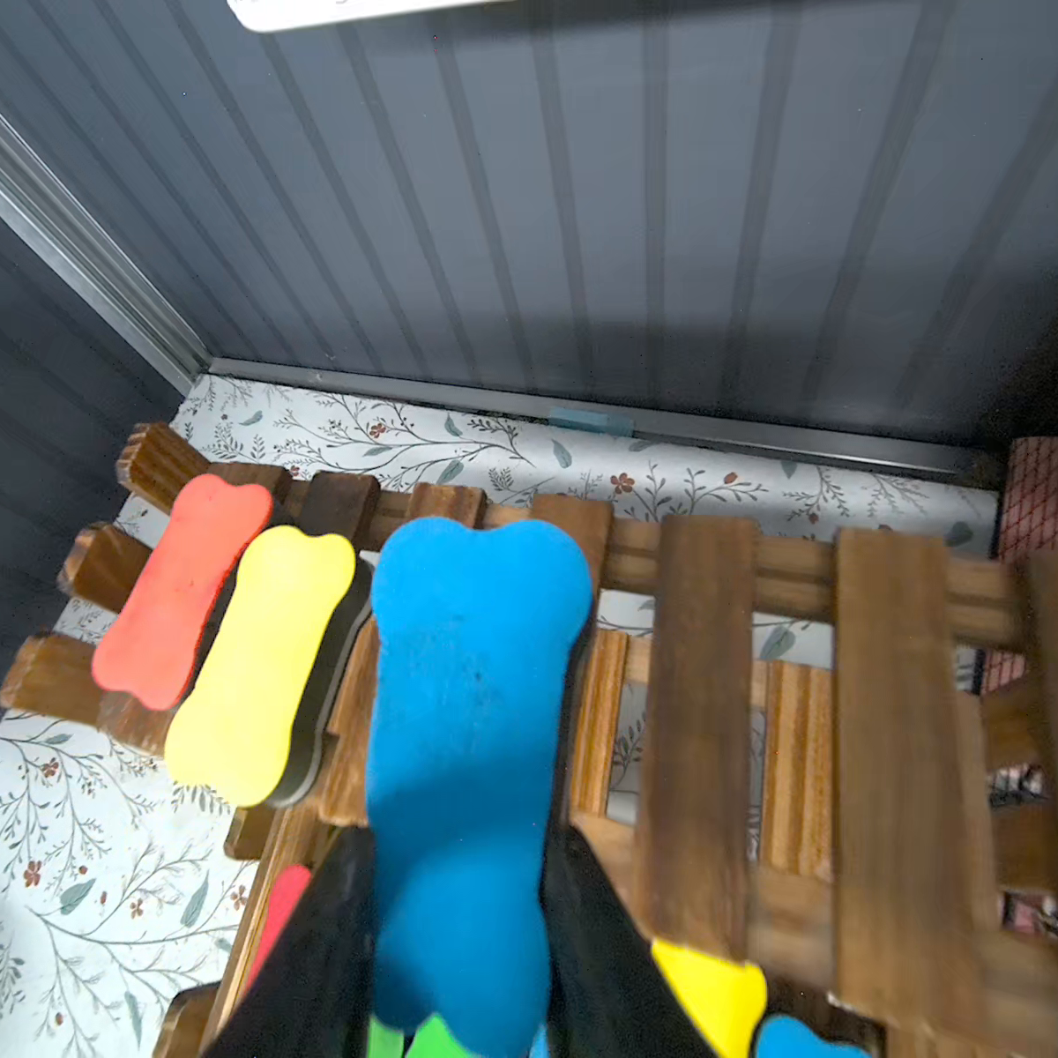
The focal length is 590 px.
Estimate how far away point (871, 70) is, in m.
0.263
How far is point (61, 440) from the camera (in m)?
0.612
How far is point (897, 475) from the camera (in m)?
0.433
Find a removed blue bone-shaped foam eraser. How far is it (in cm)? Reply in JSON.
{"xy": [482, 600], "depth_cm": 10.3}
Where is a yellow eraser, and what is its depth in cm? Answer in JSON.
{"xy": [229, 736], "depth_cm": 15.9}
